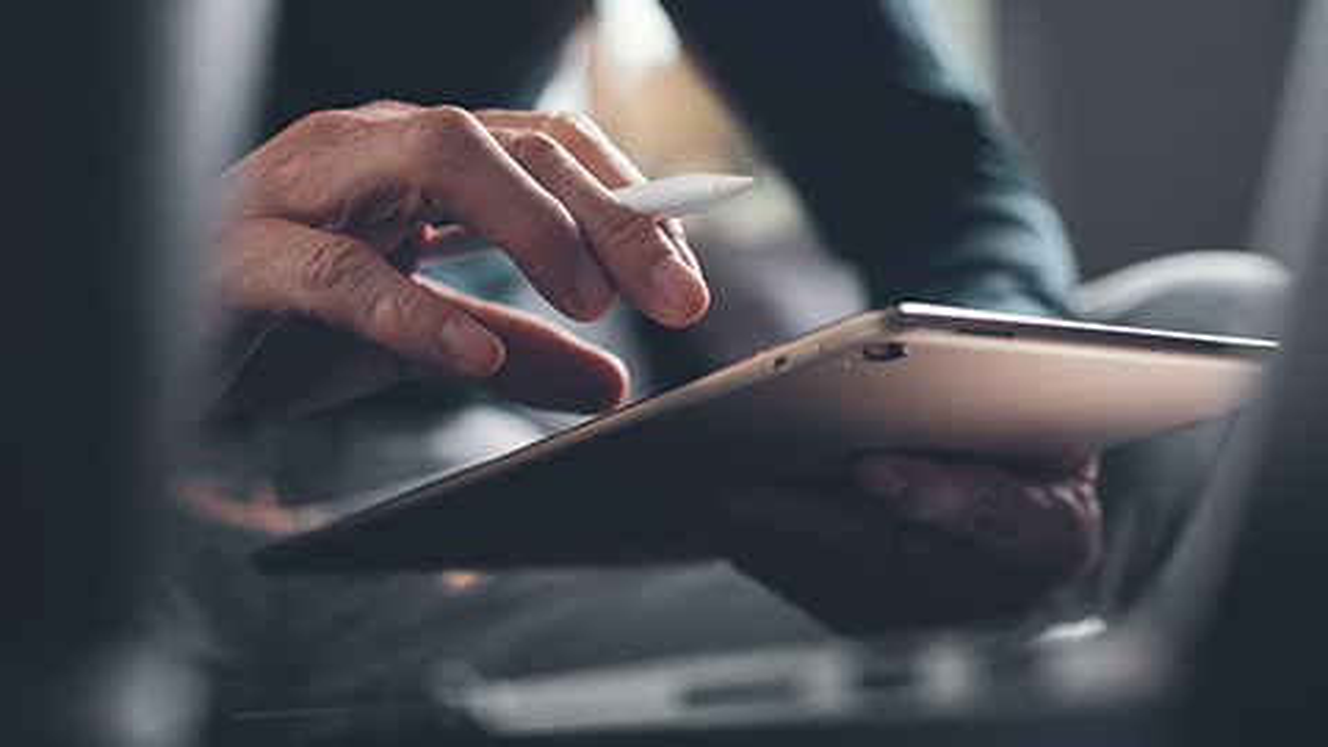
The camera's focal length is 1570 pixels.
The tablet @ x=795, y=438: how long in centimetres? Round it. Approximately 23 centimetres.
